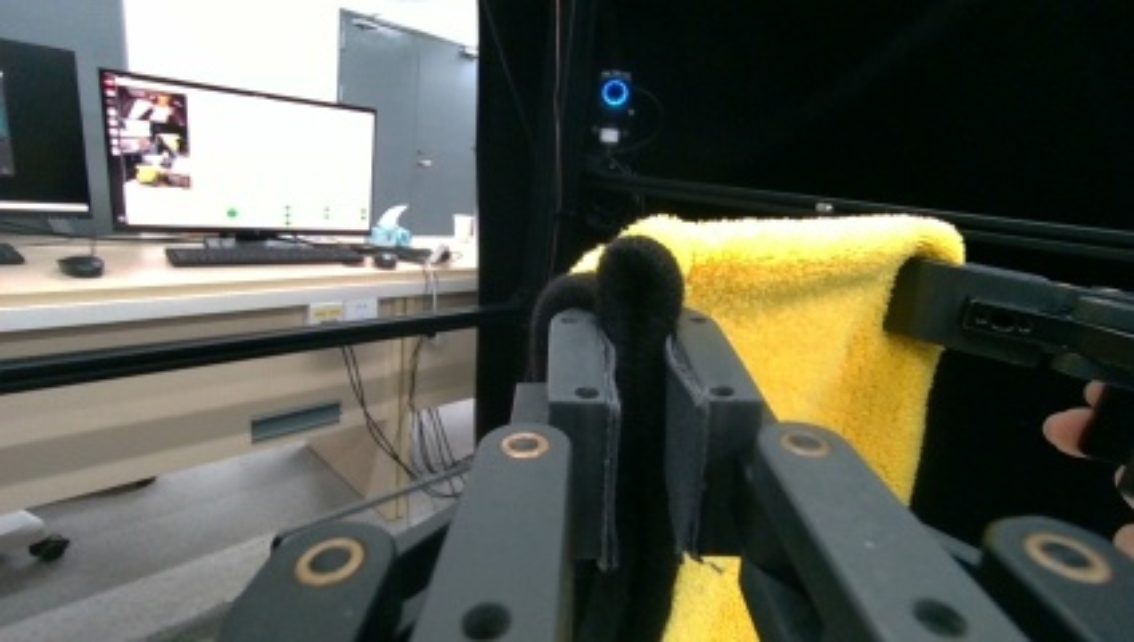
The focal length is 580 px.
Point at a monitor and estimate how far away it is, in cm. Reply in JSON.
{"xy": [239, 164], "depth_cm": 145.6}
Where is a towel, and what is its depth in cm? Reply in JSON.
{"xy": [827, 263], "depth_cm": 15.5}
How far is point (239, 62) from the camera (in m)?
3.21
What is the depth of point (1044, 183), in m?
0.84
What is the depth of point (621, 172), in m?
1.33
